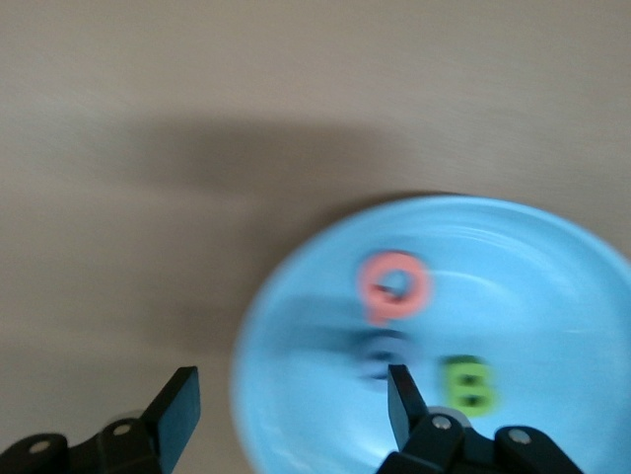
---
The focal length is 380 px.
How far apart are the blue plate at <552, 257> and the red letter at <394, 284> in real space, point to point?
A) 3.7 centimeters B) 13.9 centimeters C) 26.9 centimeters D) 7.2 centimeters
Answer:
D) 7.2 centimeters
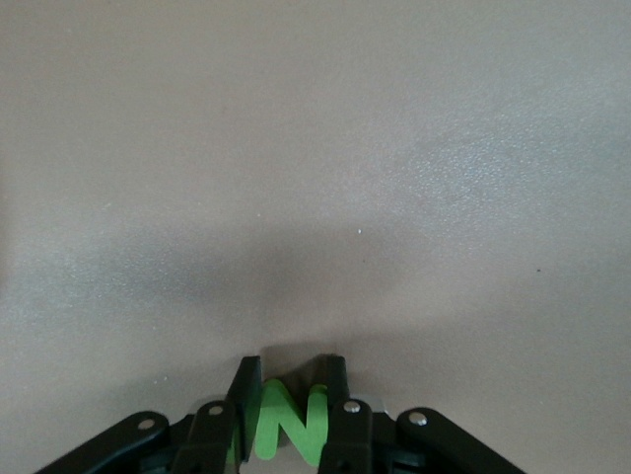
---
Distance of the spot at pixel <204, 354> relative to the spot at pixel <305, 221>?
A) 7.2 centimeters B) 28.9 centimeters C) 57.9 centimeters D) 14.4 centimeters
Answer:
A) 7.2 centimeters
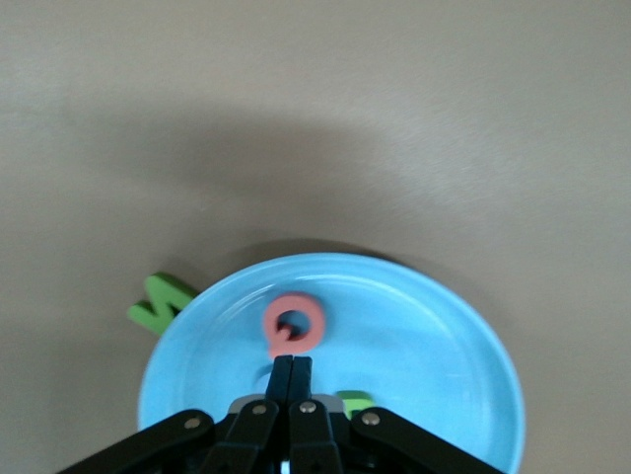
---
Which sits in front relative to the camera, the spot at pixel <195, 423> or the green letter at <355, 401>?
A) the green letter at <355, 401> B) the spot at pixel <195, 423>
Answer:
B) the spot at pixel <195, 423>
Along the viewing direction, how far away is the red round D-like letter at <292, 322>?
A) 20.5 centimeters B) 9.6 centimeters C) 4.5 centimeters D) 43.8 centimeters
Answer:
A) 20.5 centimeters
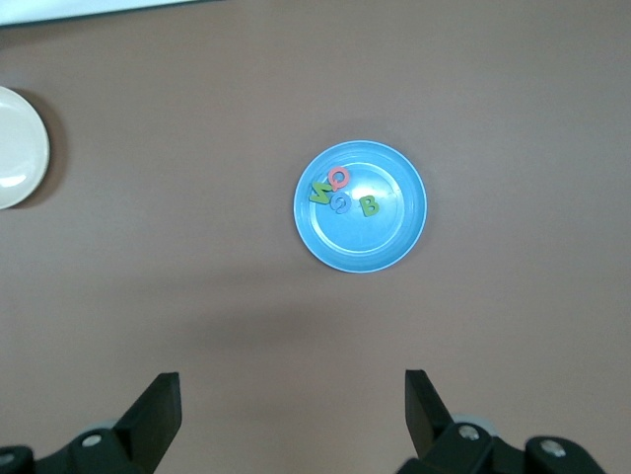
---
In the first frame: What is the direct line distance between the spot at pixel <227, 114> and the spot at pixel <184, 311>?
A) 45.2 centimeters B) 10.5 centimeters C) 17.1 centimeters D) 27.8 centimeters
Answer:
B) 10.5 centimeters
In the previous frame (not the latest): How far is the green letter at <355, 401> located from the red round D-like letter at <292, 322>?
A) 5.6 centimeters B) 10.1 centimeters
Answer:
A) 5.6 centimeters
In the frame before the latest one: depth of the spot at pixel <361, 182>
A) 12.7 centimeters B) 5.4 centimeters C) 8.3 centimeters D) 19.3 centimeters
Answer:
D) 19.3 centimeters
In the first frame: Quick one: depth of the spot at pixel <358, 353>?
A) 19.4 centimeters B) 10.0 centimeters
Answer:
A) 19.4 centimeters
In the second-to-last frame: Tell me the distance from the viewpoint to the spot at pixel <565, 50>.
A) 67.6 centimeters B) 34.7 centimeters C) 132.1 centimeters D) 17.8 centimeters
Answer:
D) 17.8 centimeters
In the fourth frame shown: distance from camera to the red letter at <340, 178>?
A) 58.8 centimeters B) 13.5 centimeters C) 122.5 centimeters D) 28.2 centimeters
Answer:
A) 58.8 centimeters
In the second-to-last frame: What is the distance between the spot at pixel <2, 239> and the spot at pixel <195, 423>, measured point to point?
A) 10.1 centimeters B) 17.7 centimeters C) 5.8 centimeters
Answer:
B) 17.7 centimeters
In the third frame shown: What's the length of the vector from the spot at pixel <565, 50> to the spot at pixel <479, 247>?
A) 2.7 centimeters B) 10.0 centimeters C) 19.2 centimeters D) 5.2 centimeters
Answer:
B) 10.0 centimeters
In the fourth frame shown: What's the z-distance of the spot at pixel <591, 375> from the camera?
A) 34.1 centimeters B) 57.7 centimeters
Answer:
B) 57.7 centimeters
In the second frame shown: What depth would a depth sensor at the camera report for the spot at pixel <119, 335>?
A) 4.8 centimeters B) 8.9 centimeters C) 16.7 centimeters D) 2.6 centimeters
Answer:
C) 16.7 centimeters
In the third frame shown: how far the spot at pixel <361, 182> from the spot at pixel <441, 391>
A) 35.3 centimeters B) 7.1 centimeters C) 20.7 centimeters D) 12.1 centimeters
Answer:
D) 12.1 centimeters
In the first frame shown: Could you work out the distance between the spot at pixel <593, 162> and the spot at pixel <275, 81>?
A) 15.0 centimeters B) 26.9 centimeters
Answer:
A) 15.0 centimeters
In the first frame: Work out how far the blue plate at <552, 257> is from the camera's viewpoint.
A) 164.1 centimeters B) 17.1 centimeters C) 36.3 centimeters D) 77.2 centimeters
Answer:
B) 17.1 centimeters
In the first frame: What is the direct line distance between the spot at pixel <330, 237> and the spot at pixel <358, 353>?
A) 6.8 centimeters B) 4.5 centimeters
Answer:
A) 6.8 centimeters
